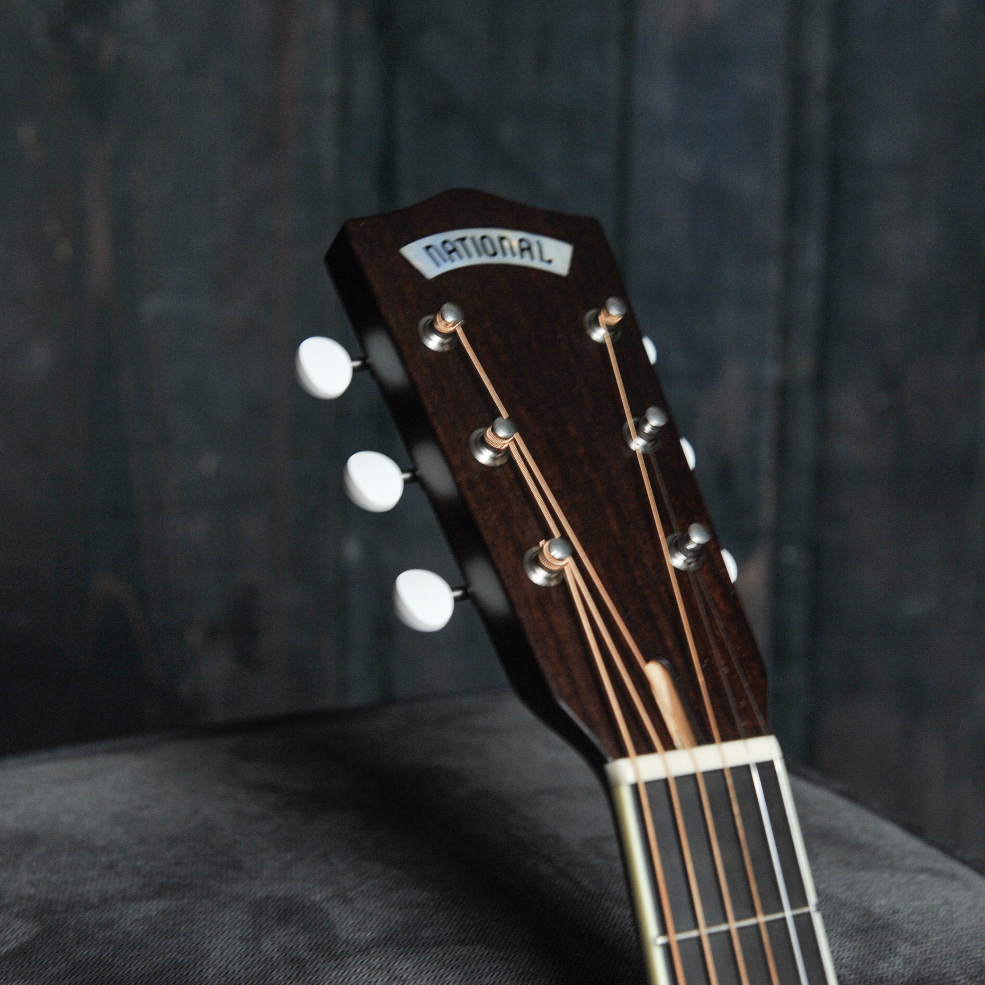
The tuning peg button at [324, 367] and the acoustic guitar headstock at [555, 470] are 6.6 cm apart.
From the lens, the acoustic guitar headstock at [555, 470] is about 44.2 cm away.
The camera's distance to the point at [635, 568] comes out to 43.5 cm.
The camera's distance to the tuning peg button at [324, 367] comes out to 43.7 cm.
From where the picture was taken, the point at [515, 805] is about 51.9 cm away.
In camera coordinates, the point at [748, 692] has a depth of 42.6 cm.
